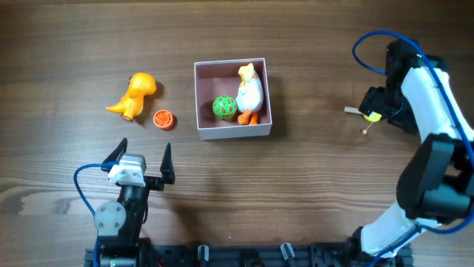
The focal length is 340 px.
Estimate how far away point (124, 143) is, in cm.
74.9
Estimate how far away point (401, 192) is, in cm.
51.8
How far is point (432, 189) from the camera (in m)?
0.48
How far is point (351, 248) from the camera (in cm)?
70.7
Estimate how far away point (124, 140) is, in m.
0.74
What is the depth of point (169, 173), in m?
0.70
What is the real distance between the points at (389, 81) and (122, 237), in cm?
58.2
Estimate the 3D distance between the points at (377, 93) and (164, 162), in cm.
51.6
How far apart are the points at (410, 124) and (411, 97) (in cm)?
19.0
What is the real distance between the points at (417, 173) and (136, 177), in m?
0.51
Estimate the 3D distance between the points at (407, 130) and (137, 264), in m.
0.64
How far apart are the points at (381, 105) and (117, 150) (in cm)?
59.9
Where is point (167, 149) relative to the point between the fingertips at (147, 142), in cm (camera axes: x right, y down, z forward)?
5.0, 1.5, -2.0
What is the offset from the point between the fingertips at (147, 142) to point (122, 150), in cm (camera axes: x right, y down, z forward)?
-5.4, 2.0, -0.1
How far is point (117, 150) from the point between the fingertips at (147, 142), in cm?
6.5
